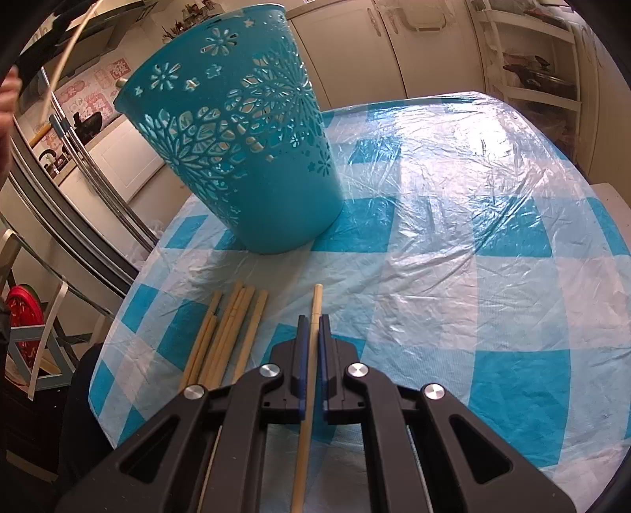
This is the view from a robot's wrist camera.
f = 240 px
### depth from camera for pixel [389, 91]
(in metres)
Roughly 0.831 m from the viewpoint.

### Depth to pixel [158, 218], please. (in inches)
Its depth is about 40.1 in.

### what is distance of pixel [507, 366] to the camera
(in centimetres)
I'd say 7.6 cm.

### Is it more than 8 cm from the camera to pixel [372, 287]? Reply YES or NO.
YES.

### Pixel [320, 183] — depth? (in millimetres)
The camera is 157 mm from pixel [320, 183].

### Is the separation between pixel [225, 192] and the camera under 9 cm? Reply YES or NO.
NO.

